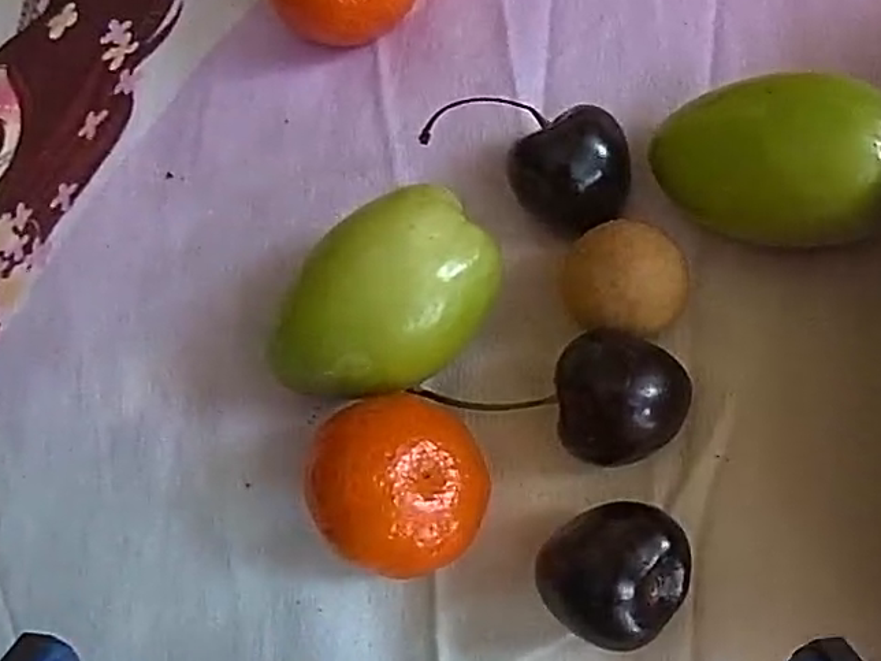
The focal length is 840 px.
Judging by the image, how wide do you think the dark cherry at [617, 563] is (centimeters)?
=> 2.8 cm
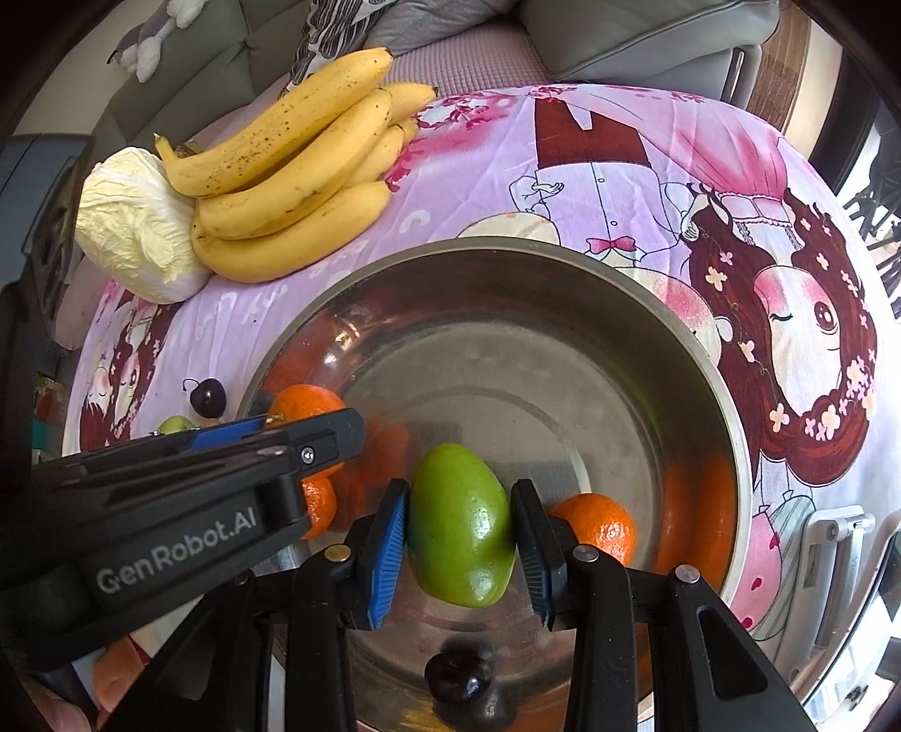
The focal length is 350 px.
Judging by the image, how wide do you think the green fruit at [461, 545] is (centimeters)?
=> 3.3 cm
